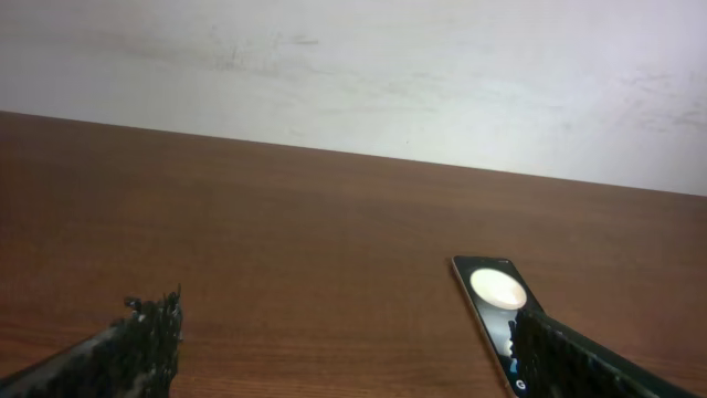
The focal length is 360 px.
Given pixel [683, 305] and pixel [440, 179], return the one farther from the camera. Pixel [440, 179].
Depth estimate for pixel [377, 278], please. I need it in centimeters. 36.4 centimetres.
From the camera's point of view, is pixel [415, 227] more than 20 centimetres away? Write 1 for yes and 0 for no. 1
